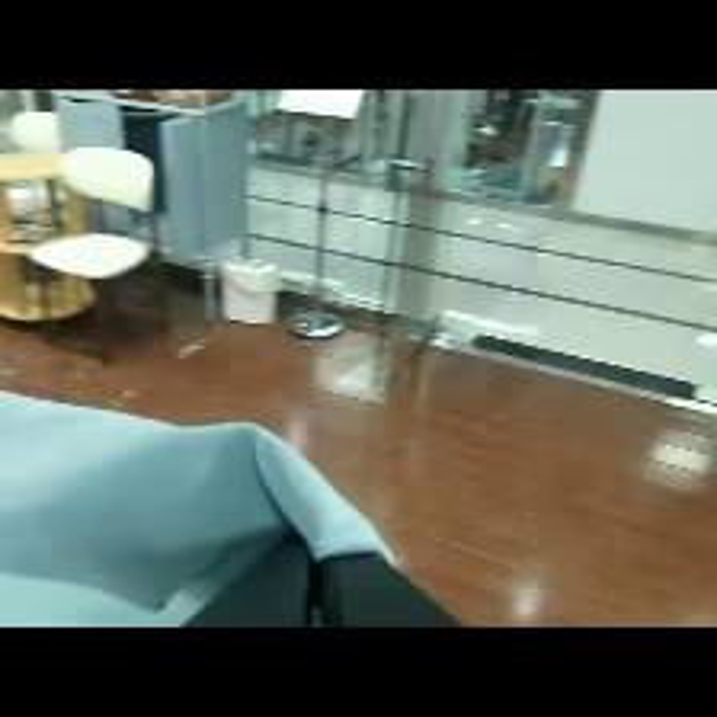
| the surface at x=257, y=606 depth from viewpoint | 0.14 m |
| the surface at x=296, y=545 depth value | 0.17 m |
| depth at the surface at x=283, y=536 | 0.18 m |
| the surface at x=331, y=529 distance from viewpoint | 0.16 m |
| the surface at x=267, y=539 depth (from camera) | 0.18 m |
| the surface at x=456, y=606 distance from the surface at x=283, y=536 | 1.87 m |
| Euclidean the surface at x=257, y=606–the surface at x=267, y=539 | 0.04 m |
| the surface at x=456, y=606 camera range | 1.93 m |
